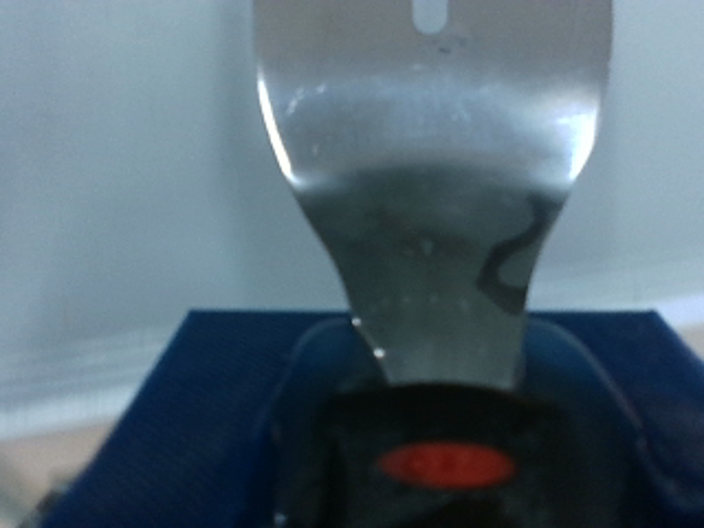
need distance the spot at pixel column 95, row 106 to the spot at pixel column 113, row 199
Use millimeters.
23 mm
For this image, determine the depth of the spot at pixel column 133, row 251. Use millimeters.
136 mm
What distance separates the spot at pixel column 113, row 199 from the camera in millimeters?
140 mm
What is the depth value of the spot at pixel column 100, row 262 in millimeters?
135 mm
